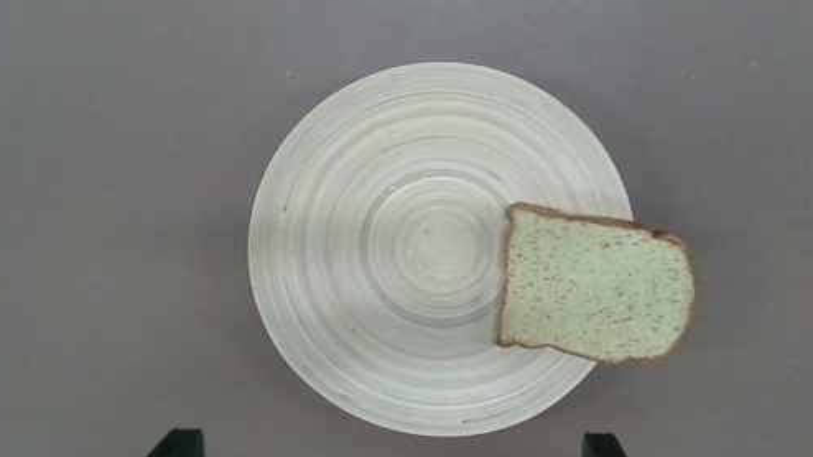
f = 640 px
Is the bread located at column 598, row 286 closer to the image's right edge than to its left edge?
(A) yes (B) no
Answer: A
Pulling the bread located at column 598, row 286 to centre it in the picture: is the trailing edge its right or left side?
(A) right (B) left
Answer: A
